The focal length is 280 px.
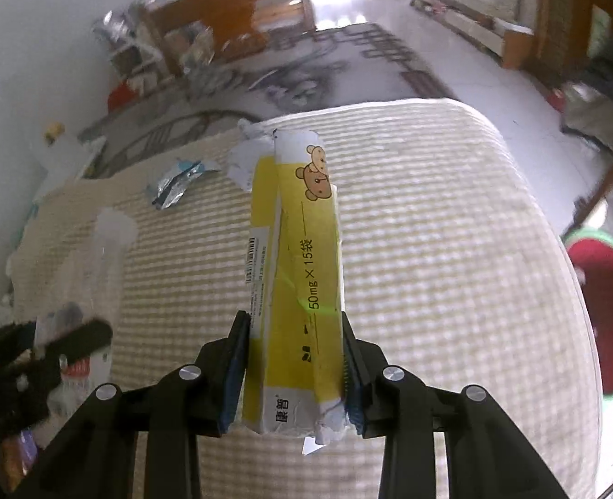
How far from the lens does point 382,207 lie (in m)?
0.238

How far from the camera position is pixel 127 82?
2.515 ft

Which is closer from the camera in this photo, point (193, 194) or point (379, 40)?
point (193, 194)

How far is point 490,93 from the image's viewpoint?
1.371m

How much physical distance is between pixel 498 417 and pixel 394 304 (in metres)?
0.145

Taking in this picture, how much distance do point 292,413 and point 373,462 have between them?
4.64 inches

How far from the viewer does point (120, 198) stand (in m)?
0.338

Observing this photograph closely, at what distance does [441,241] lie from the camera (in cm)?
21.1

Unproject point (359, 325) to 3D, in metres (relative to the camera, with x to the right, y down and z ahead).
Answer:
(0.038, 0.054, 0.196)

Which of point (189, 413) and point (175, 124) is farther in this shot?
point (175, 124)

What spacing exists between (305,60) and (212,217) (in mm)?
349

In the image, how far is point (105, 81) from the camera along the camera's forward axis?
72.0cm

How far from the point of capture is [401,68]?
0.352 m

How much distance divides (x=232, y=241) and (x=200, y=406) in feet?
0.658

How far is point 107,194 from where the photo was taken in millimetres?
355

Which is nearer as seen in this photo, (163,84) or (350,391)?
(350,391)

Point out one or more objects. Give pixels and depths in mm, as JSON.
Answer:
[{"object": "flattened yellow carton", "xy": [296, 263], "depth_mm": 93}]

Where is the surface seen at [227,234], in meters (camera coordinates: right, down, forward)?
(-0.074, -0.014, 0.260)
